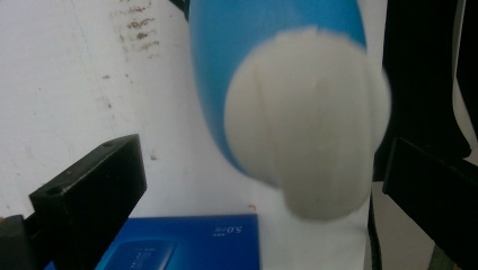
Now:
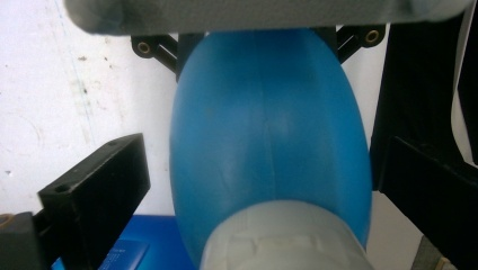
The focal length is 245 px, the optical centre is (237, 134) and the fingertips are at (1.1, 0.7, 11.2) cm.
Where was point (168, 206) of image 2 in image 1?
[190, 207]
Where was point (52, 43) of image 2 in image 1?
[79, 65]
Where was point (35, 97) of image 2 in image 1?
[65, 115]
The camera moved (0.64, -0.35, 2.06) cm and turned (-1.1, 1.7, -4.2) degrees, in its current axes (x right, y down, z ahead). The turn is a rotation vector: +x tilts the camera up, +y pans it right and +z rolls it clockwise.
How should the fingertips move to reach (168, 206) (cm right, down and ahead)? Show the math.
Match in image 1: (190, 207)
Lens distortion: small
With the camera's turn undone = (190, 207) rotated by (1.1, -1.7, 4.2) degrees = (178, 198)
Shift in x = 178 − 168 = 10 px
Pixels from centre = 178 − 237 = -59 px
Depth = (focal length × move right − pixels from centre × move ahead) ÷ shift = (245 × 0.64 − (-59) × 2.06) ÷ 10 = (156.8 − (-121.54)) ÷ 10 = 278.34 ÷ 10 = 27.8 cm
Right of the camera = (x − centre x) × depth ÷ focal length = (168 − 237) × 27.8 ÷ 245 = -7.8 cm
Down from the camera = (y − centre y) × depth ÷ focal length = (206 − 134) × 27.8 ÷ 245 = 8.2 cm
From the fingertips = (right, down, depth) − fingertips = (-7.8, 8.2, 27.8) − (1.1, 0.7, 11.2) = (-8.9, 7.5, 16.6) cm
Would the fingertips close on that exact spot? no
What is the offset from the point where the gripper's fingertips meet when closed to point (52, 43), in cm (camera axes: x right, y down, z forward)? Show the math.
Match in image 1: (79, 65)
Lens distortion: small
With the camera's turn undone = (79, 65) rotated by (1.1, -1.7, 4.2) degrees = (73, 46)
Shift in x = 73 − 52 = 21 px
Pixels from centre = 73 − 237 = -164 px
Depth = (focal length × move right − pixels from centre × move ahead) ÷ shift = (245 × 0.64 − (-164) × 2.06) ÷ 21 = (156.8 − (-337.84)) ÷ 21 = 494.64 ÷ 21 = 23.6 cm
Right of the camera ≈ -18.1 cm
Down from the camera ≈ -8.9 cm
From the fingertips = (right, down, depth) − fingertips = (-18.1, -8.9, 23.6) − (1.1, 0.7, 11.2) = (-19.2, -9.6, 12.4) cm
Would the fingertips close on that exact spot? no
